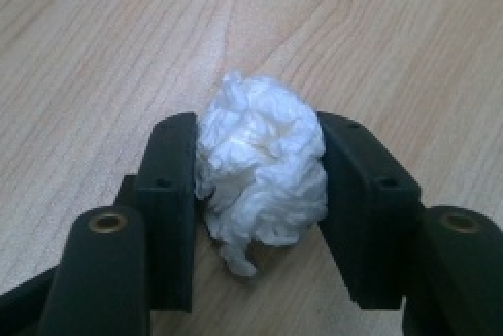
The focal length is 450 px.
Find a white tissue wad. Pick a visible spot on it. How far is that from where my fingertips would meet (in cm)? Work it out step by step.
Where the fingertips would meet: at (246, 155), depth ≈ 11.4 cm
White tissue wad: at (260, 176), depth ≈ 8.5 cm
Ahead = object depth - fingertip depth = 8.5 - 11.4 = -2.9 cm
Right of the fingertips ≈ 0.0 cm
Down from the fingertips ≈ 0.2 cm
Total distance = √(ahead² + right² + down²) = √((-2.9)² + 0.0² + 0.2²) = 2.9 cm
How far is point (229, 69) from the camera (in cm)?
12.5
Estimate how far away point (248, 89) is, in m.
0.093
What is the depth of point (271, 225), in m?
0.086
